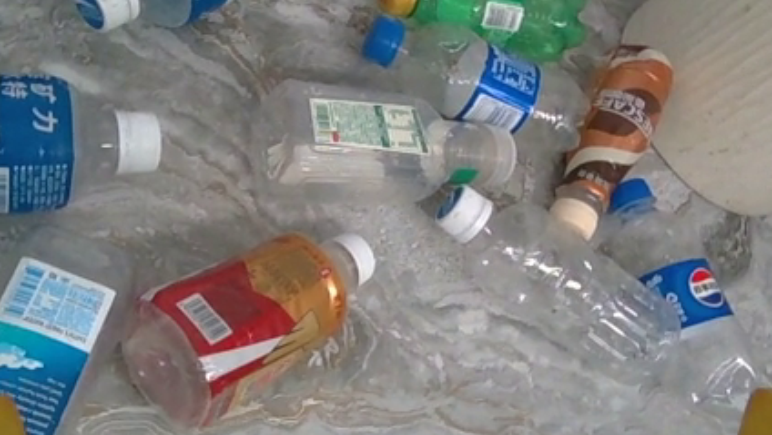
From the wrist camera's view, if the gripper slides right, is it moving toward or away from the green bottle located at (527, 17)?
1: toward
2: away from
1: toward
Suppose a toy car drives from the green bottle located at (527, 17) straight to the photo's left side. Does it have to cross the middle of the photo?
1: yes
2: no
1: yes
